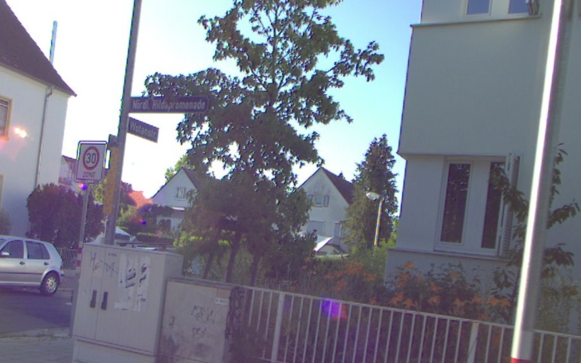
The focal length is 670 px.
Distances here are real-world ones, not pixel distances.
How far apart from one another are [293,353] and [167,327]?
1440mm

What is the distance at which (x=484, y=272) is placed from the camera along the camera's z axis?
8.69m

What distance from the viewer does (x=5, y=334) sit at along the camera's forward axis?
10.3 metres

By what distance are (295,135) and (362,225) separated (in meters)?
56.3

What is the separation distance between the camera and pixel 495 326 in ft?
22.8

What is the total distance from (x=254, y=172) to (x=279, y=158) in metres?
0.79

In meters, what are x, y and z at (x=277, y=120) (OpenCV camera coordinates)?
(-0.18, -0.70, 8.17)

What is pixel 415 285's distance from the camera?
7.27 meters

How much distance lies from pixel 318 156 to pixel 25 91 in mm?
20841

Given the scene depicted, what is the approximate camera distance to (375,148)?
6557 cm

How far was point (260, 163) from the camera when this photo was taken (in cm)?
813

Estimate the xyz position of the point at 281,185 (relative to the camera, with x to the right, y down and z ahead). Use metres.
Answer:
(-0.13, 0.05, 7.86)

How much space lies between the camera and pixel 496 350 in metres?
6.38

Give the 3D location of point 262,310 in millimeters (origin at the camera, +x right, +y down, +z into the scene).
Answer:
(-364, 1609, 8553)

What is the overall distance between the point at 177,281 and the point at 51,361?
1.99 meters

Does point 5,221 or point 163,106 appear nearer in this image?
point 163,106

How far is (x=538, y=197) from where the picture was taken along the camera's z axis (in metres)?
8.60

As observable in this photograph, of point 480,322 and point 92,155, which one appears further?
point 92,155

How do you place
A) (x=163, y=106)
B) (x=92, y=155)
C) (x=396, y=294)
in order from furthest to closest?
(x=92, y=155), (x=163, y=106), (x=396, y=294)

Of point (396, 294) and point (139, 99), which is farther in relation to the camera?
point (139, 99)

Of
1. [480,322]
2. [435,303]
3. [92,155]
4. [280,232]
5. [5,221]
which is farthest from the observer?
[5,221]

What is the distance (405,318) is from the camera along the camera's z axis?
249 inches

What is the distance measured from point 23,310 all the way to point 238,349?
8134 millimetres
